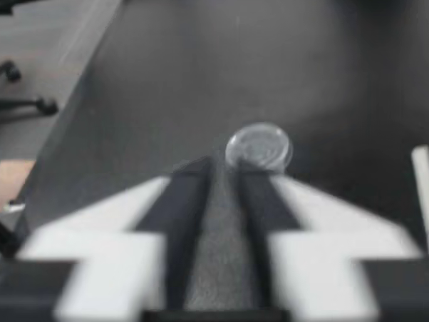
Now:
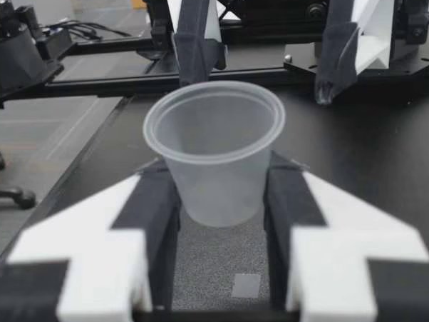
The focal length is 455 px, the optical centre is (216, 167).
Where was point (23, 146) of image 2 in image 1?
[34, 53]
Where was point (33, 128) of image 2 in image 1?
[41, 33]
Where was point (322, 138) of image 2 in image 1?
[329, 10]
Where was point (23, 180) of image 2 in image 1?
[42, 87]
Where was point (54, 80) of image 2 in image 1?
out of view
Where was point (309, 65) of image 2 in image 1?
out of view
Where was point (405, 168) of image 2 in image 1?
[412, 30]
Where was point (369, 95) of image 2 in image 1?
out of view
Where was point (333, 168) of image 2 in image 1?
[341, 39]
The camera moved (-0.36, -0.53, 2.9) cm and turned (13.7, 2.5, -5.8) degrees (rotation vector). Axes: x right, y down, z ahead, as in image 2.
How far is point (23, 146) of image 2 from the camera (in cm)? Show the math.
In image 1: (34, 53)
Lens distortion: small
With the camera's turn undone = (34, 53) rotated by (-13.7, -2.5, 5.8) degrees = (24, 145)
Disparity in x = 24 - 23 = 1 px, too small to triangulate
Estimated depth ~ 223.0 cm
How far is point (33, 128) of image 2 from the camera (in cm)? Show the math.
In image 1: (41, 33)
Lens distortion: small
With the camera's turn undone = (41, 33) rotated by (-13.7, -2.5, 5.8) degrees = (35, 127)
Disparity in x = 35 - 33 = 2 px, too small to triangulate
Estimated depth ~ 239.8 cm
